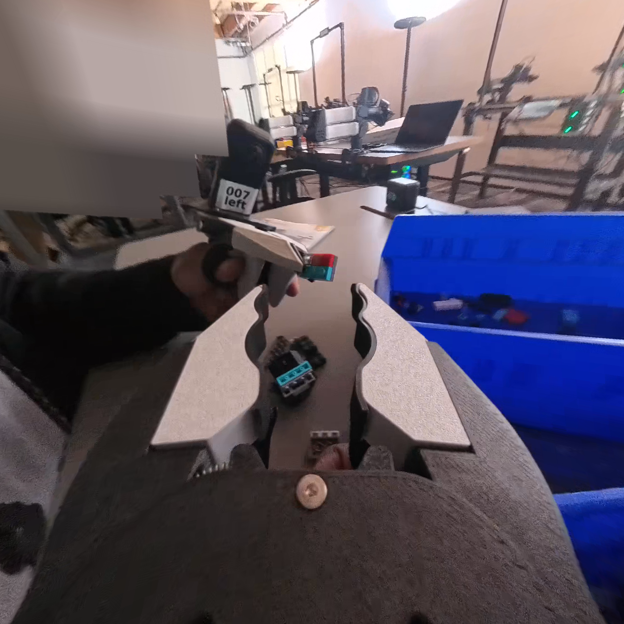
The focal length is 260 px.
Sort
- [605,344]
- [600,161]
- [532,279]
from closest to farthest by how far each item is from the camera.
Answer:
[605,344]
[532,279]
[600,161]

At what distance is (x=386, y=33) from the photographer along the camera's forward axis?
3.746 metres

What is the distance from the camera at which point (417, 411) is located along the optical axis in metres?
0.071

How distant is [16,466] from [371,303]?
0.262 m

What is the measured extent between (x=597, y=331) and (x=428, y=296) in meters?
0.168

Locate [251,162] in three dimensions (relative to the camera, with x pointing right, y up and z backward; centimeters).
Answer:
(-5.9, 14.4, -25.3)

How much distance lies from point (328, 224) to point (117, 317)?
0.464 meters

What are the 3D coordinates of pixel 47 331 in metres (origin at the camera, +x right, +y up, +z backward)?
(-0.278, -0.021, -0.276)

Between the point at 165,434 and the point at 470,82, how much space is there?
4659 mm

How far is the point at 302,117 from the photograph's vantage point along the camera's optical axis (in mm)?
1730

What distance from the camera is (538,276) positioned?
1.023 ft

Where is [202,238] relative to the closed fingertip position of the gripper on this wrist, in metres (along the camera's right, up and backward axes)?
(-0.258, 0.160, -0.469)

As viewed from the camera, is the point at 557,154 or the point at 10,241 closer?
the point at 10,241

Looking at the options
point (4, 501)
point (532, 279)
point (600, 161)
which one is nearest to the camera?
point (4, 501)

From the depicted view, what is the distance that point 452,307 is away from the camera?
0.322 meters

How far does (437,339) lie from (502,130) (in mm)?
3759

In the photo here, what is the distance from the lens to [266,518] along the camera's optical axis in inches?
1.84

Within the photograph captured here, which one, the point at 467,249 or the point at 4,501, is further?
the point at 467,249

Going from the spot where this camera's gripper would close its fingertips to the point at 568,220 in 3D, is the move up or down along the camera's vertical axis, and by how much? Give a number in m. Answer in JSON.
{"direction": "up", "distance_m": 0.082}

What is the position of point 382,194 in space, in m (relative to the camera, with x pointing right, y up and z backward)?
(0.208, 0.345, -0.769)

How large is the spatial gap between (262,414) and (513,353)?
0.519ft

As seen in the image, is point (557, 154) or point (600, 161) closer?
point (600, 161)

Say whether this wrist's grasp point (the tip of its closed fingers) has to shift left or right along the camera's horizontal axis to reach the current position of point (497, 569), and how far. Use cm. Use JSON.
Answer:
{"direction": "right", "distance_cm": 3.1}

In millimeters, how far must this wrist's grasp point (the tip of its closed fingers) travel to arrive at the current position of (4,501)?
232

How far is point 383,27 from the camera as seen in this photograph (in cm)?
373.5

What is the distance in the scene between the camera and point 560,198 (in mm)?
2743

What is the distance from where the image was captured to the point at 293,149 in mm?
1792
